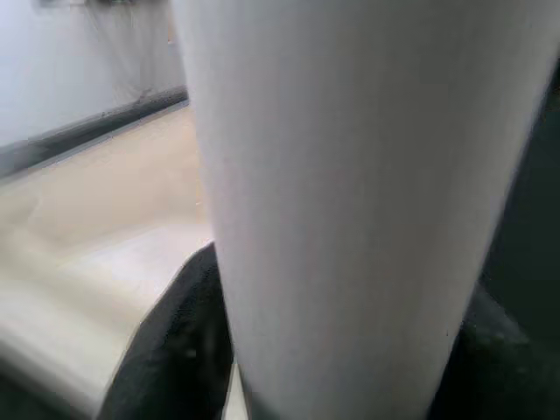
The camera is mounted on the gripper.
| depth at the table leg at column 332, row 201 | 45 mm |
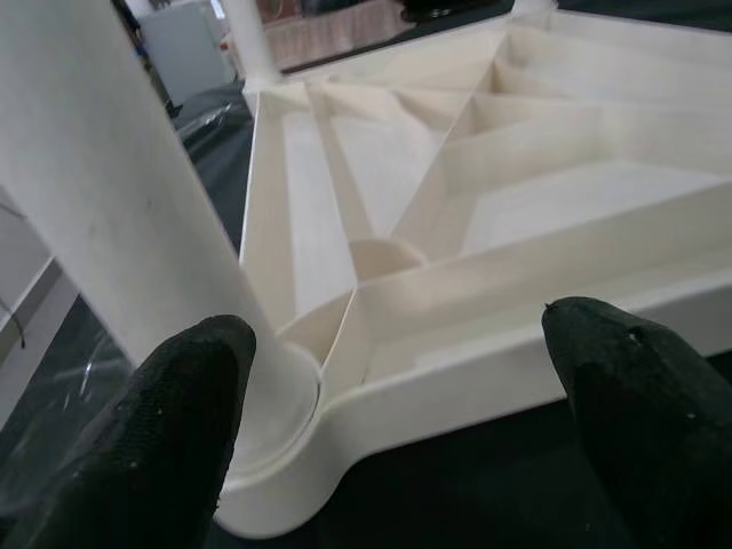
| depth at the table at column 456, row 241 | 258 mm |
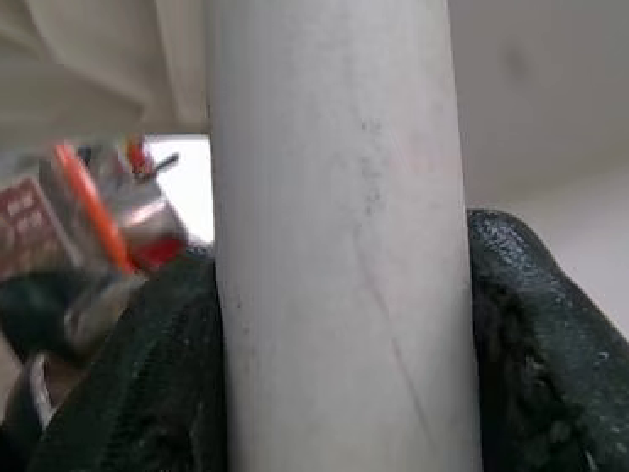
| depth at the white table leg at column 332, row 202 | 71 mm |
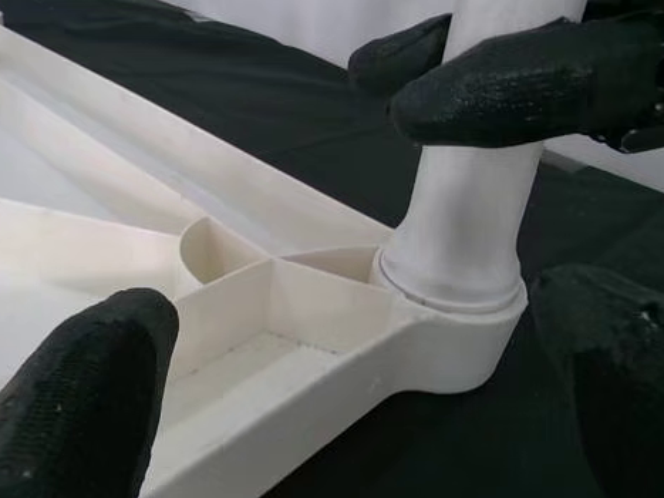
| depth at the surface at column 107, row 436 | 70 mm |
